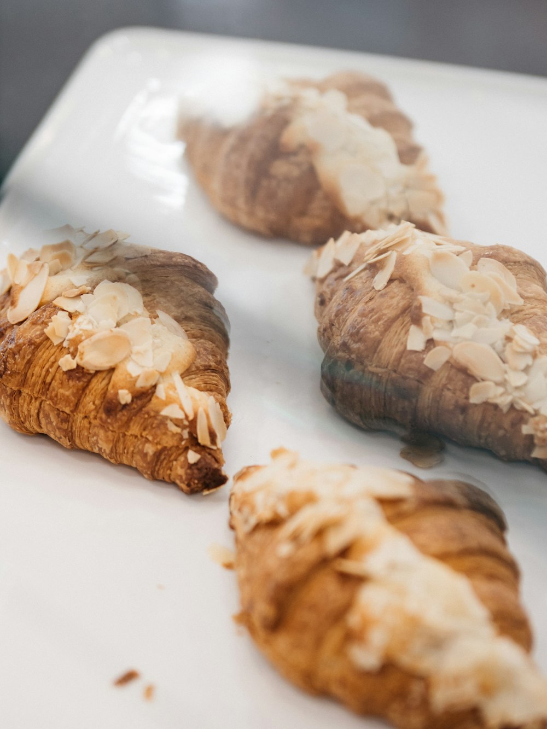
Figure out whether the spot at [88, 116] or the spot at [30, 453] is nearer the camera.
spot at [30, 453]
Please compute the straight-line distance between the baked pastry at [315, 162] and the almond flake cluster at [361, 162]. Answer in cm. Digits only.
2.4
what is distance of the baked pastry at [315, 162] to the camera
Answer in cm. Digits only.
51.9
